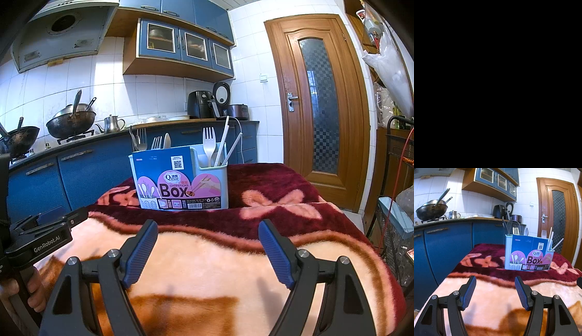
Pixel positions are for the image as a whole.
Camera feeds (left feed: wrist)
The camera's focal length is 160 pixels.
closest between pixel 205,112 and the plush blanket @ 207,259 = plush blanket @ 207,259
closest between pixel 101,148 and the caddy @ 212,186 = caddy @ 212,186
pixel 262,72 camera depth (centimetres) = 125
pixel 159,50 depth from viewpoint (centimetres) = 82
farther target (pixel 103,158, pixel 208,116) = pixel 208,116
